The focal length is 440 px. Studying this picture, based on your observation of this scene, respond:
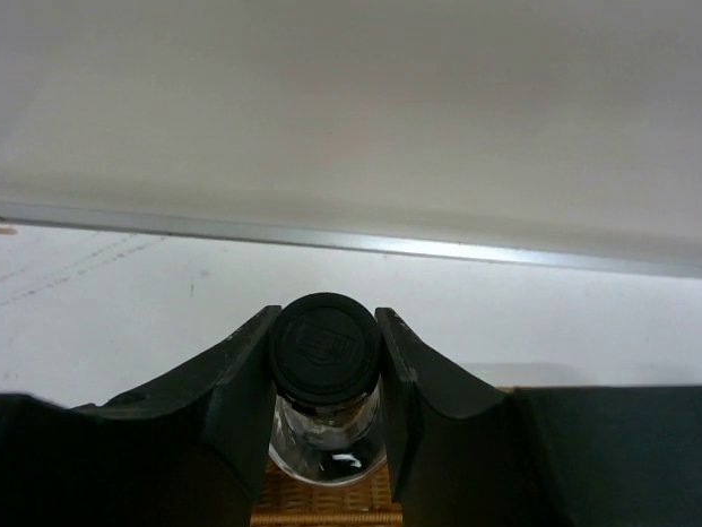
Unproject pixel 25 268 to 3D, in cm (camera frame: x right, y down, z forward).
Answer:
(-37.1, 0.6, 49.0)

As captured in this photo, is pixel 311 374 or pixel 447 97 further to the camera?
pixel 447 97

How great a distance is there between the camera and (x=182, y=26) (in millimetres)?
318

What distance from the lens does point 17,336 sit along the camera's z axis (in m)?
0.45

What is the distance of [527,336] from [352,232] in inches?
9.51

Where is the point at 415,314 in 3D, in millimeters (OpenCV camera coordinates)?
(74, 59, 508)

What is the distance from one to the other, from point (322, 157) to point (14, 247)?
37.8 centimetres

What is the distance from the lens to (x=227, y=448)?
0.260 feet

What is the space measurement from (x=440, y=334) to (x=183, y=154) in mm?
339

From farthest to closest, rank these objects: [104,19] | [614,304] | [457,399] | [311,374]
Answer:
[614,304], [104,19], [311,374], [457,399]

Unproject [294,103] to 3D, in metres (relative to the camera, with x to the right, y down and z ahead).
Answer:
(-0.049, -0.138, 0.381)

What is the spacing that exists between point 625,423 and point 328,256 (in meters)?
0.50

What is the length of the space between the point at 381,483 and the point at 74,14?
46.3 cm

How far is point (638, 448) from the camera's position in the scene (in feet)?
0.10

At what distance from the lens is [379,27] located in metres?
0.31

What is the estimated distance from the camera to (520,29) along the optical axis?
1.012 feet

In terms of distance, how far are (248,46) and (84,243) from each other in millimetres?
328

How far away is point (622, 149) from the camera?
1.351 ft

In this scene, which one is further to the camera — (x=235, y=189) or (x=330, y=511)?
(x=235, y=189)

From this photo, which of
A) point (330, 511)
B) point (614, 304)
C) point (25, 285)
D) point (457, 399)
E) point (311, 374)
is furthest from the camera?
point (614, 304)

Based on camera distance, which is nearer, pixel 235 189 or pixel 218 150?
pixel 218 150

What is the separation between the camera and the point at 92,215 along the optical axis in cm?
54.0

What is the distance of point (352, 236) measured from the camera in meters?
0.55
